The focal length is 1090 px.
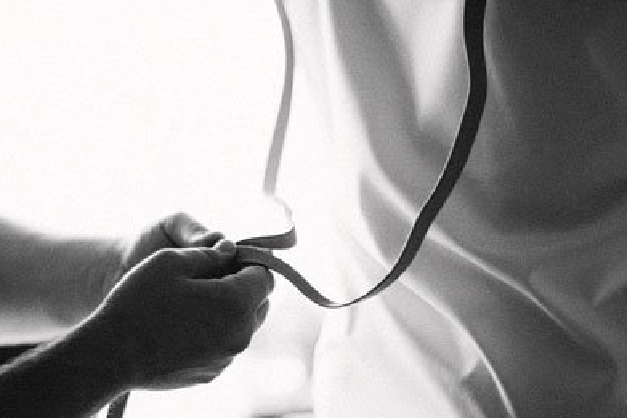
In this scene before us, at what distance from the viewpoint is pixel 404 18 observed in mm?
810

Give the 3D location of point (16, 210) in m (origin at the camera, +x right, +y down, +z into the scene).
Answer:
(-0.27, 0.00, 1.00)

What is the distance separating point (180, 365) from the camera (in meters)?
0.69

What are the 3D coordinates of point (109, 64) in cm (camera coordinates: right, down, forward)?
(-36, -25, 194)

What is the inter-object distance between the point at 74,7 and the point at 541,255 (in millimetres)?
1351

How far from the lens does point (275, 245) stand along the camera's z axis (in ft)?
2.67

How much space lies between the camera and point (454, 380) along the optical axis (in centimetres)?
75

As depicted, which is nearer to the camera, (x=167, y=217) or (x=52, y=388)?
(x=52, y=388)

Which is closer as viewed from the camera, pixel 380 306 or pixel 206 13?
pixel 380 306

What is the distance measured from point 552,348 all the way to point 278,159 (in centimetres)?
28

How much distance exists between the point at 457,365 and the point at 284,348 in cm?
139

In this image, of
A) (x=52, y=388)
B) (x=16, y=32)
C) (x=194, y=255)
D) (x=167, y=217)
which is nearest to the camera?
(x=52, y=388)

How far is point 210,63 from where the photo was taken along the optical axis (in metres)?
2.00

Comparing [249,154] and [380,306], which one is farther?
[249,154]

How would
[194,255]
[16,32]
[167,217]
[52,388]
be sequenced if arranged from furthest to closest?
[16,32] > [167,217] > [194,255] > [52,388]

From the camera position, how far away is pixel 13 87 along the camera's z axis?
191 cm

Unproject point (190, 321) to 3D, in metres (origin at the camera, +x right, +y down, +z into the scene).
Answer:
(-0.08, 0.07, 0.70)

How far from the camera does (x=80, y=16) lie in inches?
74.8

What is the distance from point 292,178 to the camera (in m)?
1.00

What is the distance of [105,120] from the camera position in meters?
1.96

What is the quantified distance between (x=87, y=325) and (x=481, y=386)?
268 millimetres

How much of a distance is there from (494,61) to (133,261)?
0.36 m

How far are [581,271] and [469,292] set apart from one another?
79 mm
